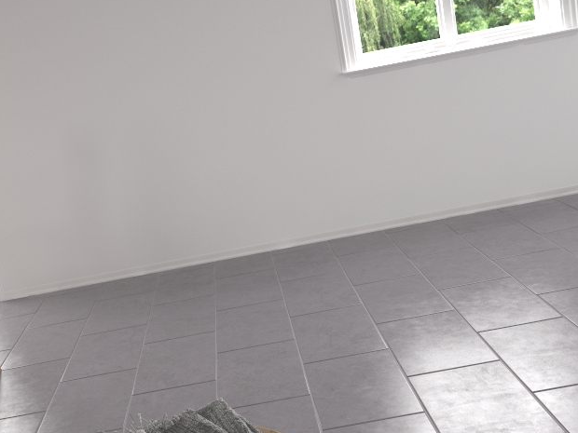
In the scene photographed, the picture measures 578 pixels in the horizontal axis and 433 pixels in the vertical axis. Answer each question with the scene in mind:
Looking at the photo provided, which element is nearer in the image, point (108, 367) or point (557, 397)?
point (557, 397)

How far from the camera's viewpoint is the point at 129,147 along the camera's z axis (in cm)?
427

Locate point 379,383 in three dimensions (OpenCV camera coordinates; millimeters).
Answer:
(285, 527, 2630)

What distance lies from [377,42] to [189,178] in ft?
4.06

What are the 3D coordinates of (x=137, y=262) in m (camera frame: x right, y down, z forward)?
(-0.81, 0.25, 4.40)

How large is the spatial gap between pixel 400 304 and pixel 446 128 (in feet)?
4.66

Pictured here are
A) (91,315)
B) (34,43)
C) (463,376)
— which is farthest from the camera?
(34,43)

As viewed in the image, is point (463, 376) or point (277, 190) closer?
point (463, 376)

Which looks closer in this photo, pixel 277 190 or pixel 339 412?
pixel 339 412

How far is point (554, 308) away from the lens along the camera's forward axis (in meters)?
3.01

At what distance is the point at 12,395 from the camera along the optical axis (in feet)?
9.90

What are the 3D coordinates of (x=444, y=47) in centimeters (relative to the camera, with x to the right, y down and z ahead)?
(82, -89, 449)

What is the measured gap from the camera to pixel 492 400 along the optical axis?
2401 millimetres

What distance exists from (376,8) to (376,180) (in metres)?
0.91

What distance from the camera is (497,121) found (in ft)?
14.5

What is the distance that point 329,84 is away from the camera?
4301 mm

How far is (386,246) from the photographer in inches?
164

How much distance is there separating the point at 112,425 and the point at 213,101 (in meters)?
2.08

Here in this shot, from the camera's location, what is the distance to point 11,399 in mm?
2983

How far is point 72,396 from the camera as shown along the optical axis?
292 cm

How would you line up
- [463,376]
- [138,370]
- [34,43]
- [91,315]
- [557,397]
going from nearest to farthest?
1. [557,397]
2. [463,376]
3. [138,370]
4. [91,315]
5. [34,43]

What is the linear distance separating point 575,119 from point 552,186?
0.37 meters

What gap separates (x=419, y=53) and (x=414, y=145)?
504 millimetres
